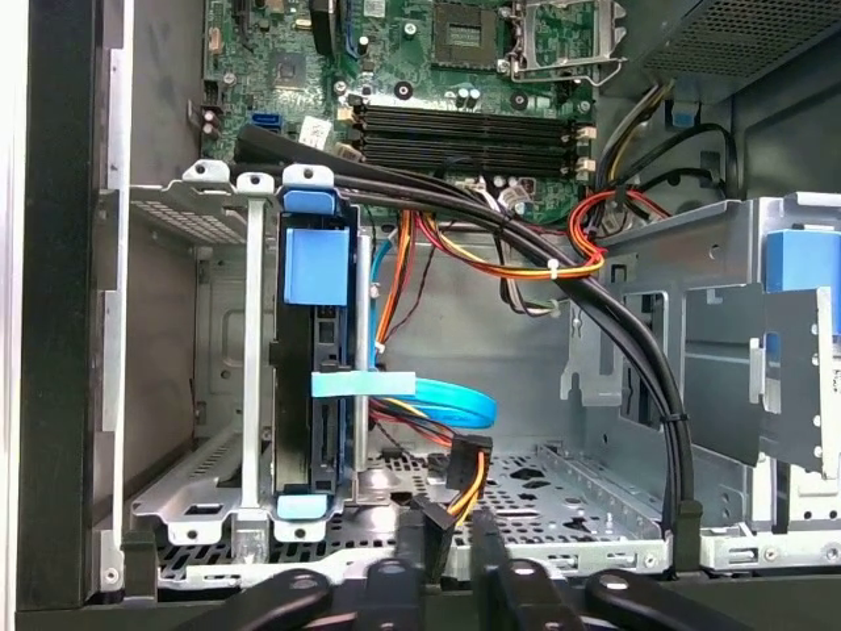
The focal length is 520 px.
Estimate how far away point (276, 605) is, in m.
0.096
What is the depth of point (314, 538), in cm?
18.0
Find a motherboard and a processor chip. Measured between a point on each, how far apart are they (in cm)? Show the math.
Motherboard: pixel (398, 84), depth ≈ 32.4 cm
Processor chip: pixel (463, 26), depth ≈ 32.9 cm
Difference in the image plane ≈ 5.7 cm
Depth difference = 32.9 − 32.4 = 0.5 cm
Straight-line distance = √(difference in the image plane² + depth difference²) = √(5.7² + 0.5²) = 5.7 cm
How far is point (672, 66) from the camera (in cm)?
31.0
